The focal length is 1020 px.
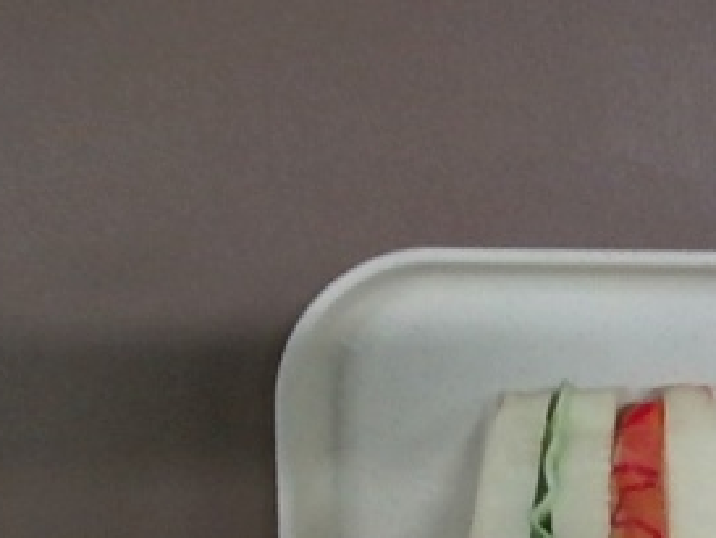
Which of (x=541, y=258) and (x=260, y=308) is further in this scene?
(x=260, y=308)

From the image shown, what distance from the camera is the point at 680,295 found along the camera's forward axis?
0.717 ft

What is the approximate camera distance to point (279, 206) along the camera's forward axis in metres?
0.240

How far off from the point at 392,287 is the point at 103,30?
87mm

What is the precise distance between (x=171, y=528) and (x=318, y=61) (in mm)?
113

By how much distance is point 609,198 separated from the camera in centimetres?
22.4

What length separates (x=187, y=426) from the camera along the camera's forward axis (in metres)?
0.244

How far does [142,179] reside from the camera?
0.246 m

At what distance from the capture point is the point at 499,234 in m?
0.229

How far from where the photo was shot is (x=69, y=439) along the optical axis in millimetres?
250

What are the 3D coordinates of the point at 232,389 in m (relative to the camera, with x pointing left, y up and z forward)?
(0.028, -0.028, 0.242)

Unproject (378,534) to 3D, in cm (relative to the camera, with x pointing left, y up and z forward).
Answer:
(-0.5, -6.1, 23.3)

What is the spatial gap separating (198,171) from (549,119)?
8.0 cm

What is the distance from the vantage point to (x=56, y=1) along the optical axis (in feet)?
0.822

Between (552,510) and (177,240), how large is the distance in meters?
0.109

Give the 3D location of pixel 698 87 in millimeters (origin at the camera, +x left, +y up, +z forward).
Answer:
(-75, 40, 220)

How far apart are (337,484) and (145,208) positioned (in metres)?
0.076

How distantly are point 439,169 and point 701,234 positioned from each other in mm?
60

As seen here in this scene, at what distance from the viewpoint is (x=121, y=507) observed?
0.248 metres

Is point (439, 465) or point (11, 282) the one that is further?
point (11, 282)
